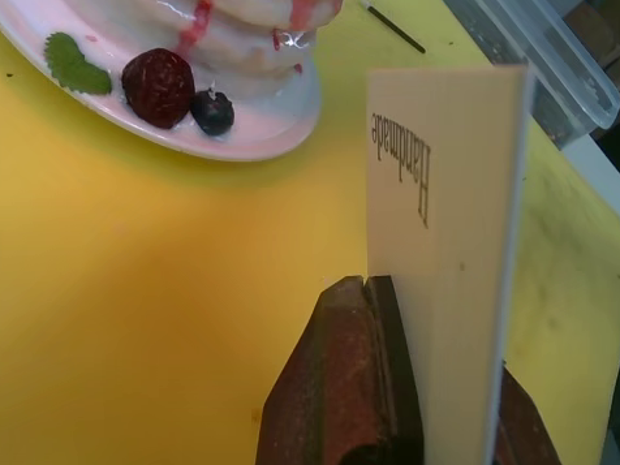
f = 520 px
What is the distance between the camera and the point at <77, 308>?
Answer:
From the look of it, the point at <77, 308> is 11.5 cm from the camera.
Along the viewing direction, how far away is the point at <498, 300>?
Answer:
The image puts the point at <498, 300> at a depth of 4.8 cm.
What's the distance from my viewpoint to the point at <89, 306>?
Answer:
From the lens, the point at <89, 306> is about 11.6 cm away.
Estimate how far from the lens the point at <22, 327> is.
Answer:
From the lens, the point at <22, 327> is about 10.6 cm away.
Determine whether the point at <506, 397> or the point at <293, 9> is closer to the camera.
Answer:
Comparing how far the point at <506, 397> and the point at <293, 9> are from the camera, the nearer is the point at <506, 397>.
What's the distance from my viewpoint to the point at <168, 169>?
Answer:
The depth at the point at <168, 169> is 15.3 cm.
